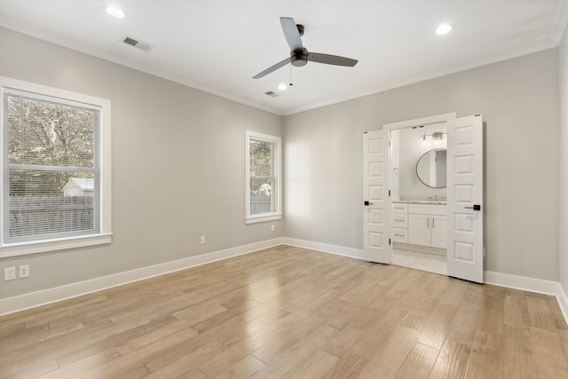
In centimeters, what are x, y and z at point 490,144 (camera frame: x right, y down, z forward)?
(273, -60, 342)

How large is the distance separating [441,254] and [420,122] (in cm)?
263

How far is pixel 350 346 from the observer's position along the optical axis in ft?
6.79

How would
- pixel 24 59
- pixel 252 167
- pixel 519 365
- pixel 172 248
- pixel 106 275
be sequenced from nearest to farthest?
pixel 519 365 < pixel 24 59 < pixel 106 275 < pixel 172 248 < pixel 252 167

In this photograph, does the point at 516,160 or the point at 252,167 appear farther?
the point at 252,167

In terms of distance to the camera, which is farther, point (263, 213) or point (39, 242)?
point (263, 213)

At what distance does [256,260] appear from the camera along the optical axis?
4.49 metres

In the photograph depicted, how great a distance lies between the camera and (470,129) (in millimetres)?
3447

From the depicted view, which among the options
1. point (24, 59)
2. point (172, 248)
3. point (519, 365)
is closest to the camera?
point (519, 365)

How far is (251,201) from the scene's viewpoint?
17.3 ft

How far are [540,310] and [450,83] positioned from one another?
2.97m

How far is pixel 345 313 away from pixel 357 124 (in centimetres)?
328

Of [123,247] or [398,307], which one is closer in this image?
[398,307]

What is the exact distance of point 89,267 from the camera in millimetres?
3123

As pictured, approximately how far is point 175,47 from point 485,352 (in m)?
4.30

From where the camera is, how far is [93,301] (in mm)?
2891

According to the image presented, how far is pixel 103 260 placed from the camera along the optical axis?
323 cm

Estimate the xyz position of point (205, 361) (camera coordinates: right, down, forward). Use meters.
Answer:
(-0.57, 1.26, 1.89)

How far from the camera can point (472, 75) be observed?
354 cm

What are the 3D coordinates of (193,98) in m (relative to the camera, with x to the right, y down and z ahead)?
(-1.47, -1.47, 4.19)

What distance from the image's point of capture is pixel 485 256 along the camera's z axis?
11.3 ft

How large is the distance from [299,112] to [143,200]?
351cm

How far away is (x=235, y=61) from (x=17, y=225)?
3.13 meters
